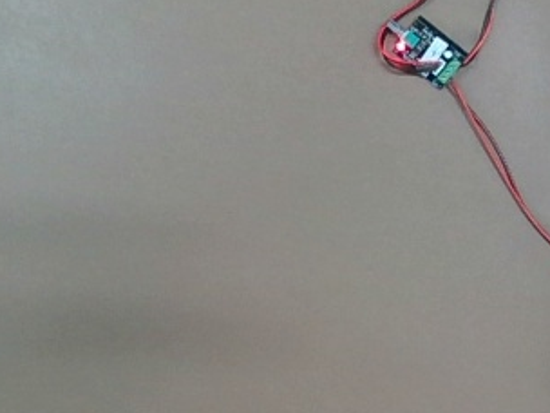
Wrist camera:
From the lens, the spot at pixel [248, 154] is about fifty-seven centimetres away.
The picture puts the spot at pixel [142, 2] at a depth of fifty-seven centimetres.
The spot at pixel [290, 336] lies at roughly fifty-eight centimetres from the camera.
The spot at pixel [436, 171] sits fifty-five centimetres from the camera.
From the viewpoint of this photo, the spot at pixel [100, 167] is fifty-nine centimetres away.
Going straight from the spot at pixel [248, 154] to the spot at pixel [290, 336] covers fifteen centimetres.
